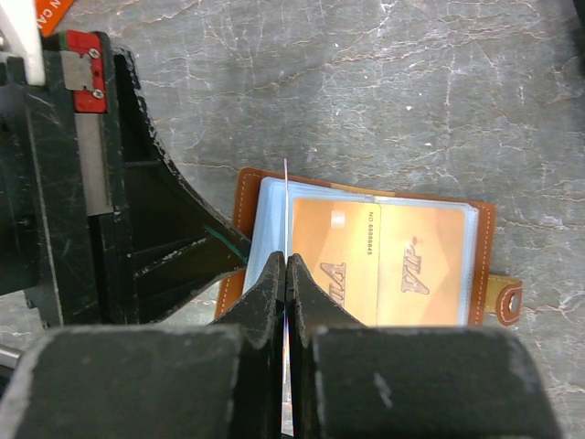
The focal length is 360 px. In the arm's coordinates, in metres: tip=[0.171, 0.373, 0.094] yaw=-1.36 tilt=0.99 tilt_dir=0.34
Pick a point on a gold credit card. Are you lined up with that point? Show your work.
Gold credit card: pixel (421, 238)
Where the gripper would land if lowered straight down: (310, 259)
Offset right in the image ≈ 0.067 m
Offset up in the image ≈ 0.012 m
Image right, in the arm's axes = (cos(yaw), sin(yaw)) = (cos(-1.36), sin(-1.36)) = (0.209, -0.978)
Image up, in the arm's axes = (-sin(yaw), cos(yaw)) = (0.978, 0.209)
Move = offset right · image right + offset up · image up = 0.067 · (0.209, -0.978) + 0.012 · (0.978, 0.209) = (0.026, -0.063) m
Goal = tip + move = (0.171, 0.373) + (0.026, -0.063) = (0.197, 0.310) m
Distance to move = √(0.026² + (-0.063)²) = 0.068 m
Lined up (within 0.02 m)? 0.068 ≥ 0.02, so no
